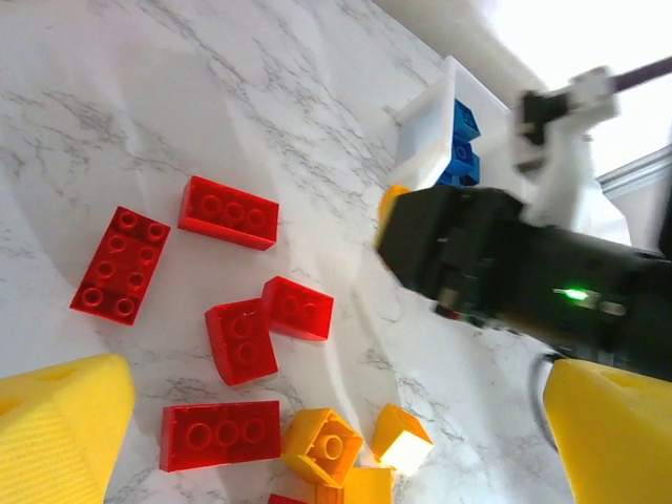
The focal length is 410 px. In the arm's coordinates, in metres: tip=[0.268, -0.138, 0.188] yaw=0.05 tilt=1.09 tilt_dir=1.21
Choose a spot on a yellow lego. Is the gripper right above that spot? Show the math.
Yellow lego: at (320, 445)
Spot straight below the gripper: (146, 410)
Offset right in the picture ≈ 0.089 m
Offset up in the picture ≈ -0.016 m
Picture right, in the arm's axes = (cos(yaw), sin(yaw)) = (cos(0.05), sin(0.05)) = (0.999, 0.050)
Picture up, in the arm's axes = (-sin(yaw), cos(yaw)) = (-0.050, 0.999)
Move = offset right · picture right + offset up · picture up = 0.089 · (0.999, 0.050) + (-0.016) · (-0.050, 0.999) = (0.090, -0.012) m
New position = tip + move = (0.268, -0.138) + (0.090, -0.012) = (0.358, -0.150) m
Length of the move = √(0.090² + (-0.012)²) = 0.091 m
Lined up (within 0.02 m)? 0.091 ≥ 0.02, so no
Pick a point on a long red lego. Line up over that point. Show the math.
Long red lego: at (112, 288)
Spot straight below the gripper: (146, 410)
Offset right in the picture ≈ -0.033 m
Offset up in the picture ≈ 0.059 m
Picture right, in the arm's axes = (cos(yaw), sin(yaw)) = (cos(0.05), sin(0.05)) = (0.999, 0.050)
Picture up, in the arm's axes = (-sin(yaw), cos(yaw)) = (-0.050, 0.999)
Move = offset right · picture right + offset up · picture up = -0.033 · (0.999, 0.050) + 0.059 · (-0.050, 0.999) = (-0.036, 0.057) m
New position = tip + move = (0.268, -0.138) + (-0.036, 0.057) = (0.232, -0.081) m
Length of the move = √((-0.036)² + 0.057²) = 0.067 m
Lined up before the move (within 0.02 m)? 0.067 ≥ 0.02, so no
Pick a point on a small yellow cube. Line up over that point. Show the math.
Small yellow cube: at (402, 443)
Spot straight below the gripper: (146, 410)
Offset right in the picture ≈ 0.167 m
Offset up in the picture ≈ -0.015 m
Picture right, in the arm's axes = (cos(yaw), sin(yaw)) = (cos(0.05), sin(0.05)) = (0.999, 0.050)
Picture up, in the arm's axes = (-sin(yaw), cos(yaw)) = (-0.050, 0.999)
Move = offset right · picture right + offset up · picture up = 0.167 · (0.999, 0.050) + (-0.015) · (-0.050, 0.999) = (0.168, -0.007) m
New position = tip + move = (0.268, -0.138) + (0.168, -0.007) = (0.436, -0.145) m
Length of the move = √(0.168² + (-0.007)²) = 0.168 m
Lined up before the move (within 0.02 m)? 0.168 ≥ 0.02, so no
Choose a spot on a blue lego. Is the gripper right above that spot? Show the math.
Blue lego: at (465, 128)
Spot straight below the gripper: (146, 410)
Offset right in the picture ≈ 0.232 m
Offset up in the picture ≈ 0.269 m
Picture right, in the arm's axes = (cos(yaw), sin(yaw)) = (cos(0.05), sin(0.05)) = (0.999, 0.050)
Picture up, in the arm's axes = (-sin(yaw), cos(yaw)) = (-0.050, 0.999)
Move = offset right · picture right + offset up · picture up = 0.232 · (0.999, 0.050) + 0.269 · (-0.050, 0.999) = (0.218, 0.280) m
New position = tip + move = (0.268, -0.138) + (0.218, 0.280) = (0.486, 0.142) m
Length of the move = √(0.218² + 0.280²) = 0.355 m
Lined up (within 0.02 m)? 0.355 ≥ 0.02, so no
